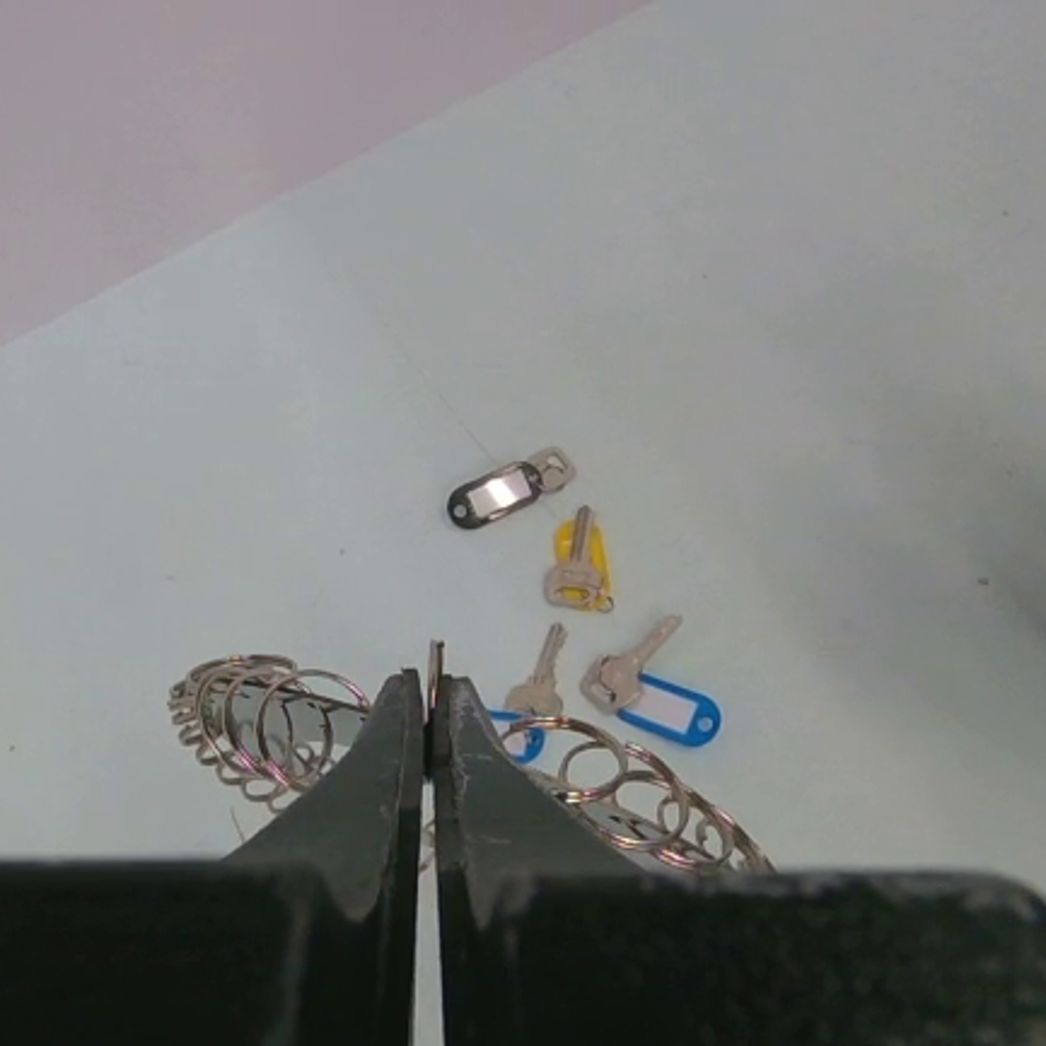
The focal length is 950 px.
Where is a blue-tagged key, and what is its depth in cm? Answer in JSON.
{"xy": [670, 711], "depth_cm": 39.2}
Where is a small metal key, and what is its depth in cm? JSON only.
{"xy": [537, 696], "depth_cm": 41.5}
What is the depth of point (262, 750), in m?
0.425
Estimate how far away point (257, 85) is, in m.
0.560
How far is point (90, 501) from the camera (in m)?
0.533
